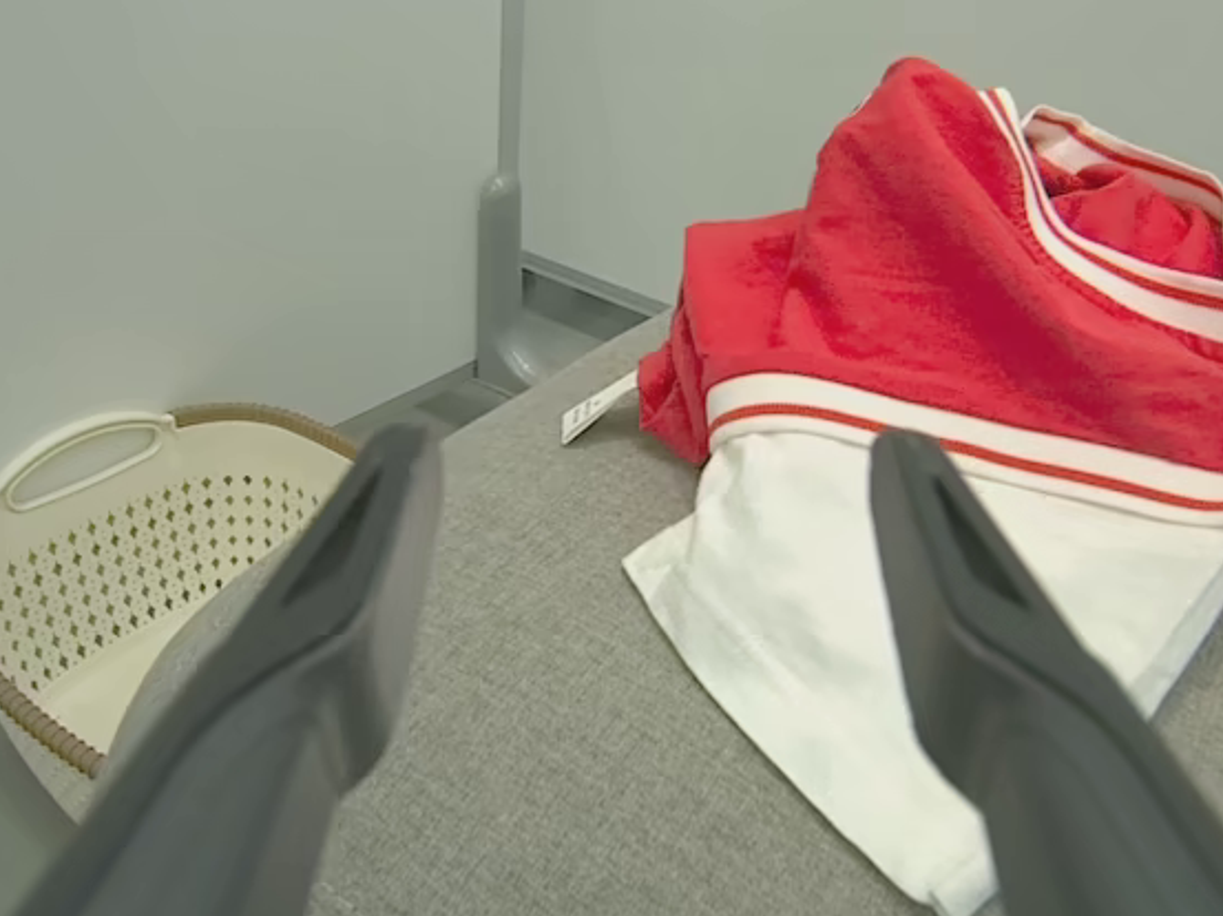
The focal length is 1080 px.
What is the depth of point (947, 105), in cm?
31.7
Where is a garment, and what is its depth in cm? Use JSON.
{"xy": [1020, 293], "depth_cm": 28.4}
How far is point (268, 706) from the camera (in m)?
0.074
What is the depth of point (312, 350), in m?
0.764
